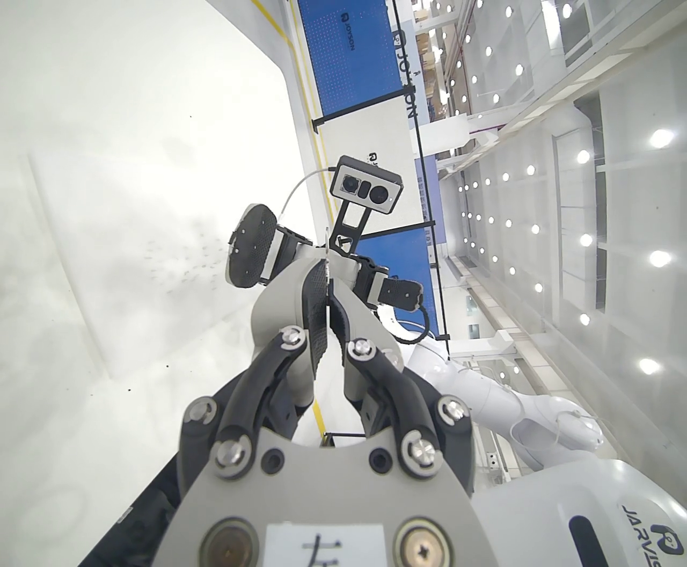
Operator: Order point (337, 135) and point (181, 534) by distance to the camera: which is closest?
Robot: point (181, 534)
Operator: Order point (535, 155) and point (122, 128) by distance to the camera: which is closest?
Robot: point (122, 128)
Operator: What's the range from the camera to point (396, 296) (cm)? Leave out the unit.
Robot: 27.8
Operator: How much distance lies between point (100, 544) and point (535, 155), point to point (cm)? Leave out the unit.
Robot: 681.0
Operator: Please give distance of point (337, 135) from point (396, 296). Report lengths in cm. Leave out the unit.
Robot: 295.0
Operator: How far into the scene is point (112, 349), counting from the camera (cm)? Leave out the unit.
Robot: 22.5
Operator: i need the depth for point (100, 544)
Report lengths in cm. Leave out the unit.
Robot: 19.3
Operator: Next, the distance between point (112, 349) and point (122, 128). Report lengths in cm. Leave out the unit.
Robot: 22.0
